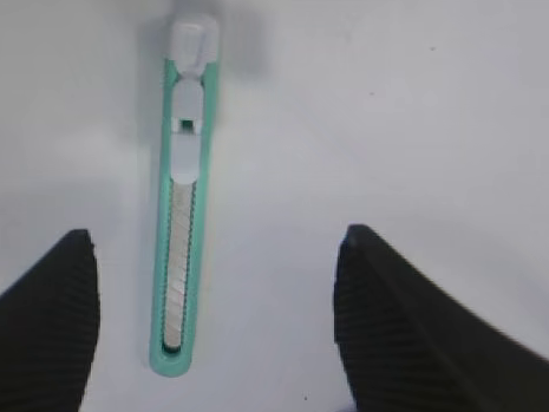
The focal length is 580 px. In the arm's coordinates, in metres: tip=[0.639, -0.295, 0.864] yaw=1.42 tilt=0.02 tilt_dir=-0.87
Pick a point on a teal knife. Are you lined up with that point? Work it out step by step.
Teal knife: at (181, 217)
Spot straight below the gripper: (211, 127)
Error right in the image ≈ -0.010 m
Error up in the image ≈ -0.036 m
Image right, in the arm's axes = (cos(yaw), sin(yaw)) = (cos(1.42), sin(1.42)) = (0.150, 0.989)
Image up, in the arm's axes = (-sin(yaw), cos(yaw)) = (-0.989, 0.150)
Move = error right · image right + error up · image up = -0.010 · (0.150, 0.989) + (-0.036) · (-0.989, 0.150) = (0.034, -0.015) m
Target = tip + move = (0.639, -0.295) + (0.034, -0.015) = (0.673, -0.310) m
Distance to move = √(0.034² + (-0.015)²) = 0.037 m
Lined up (within 0.02 m)? 0.037 ≥ 0.02, so no
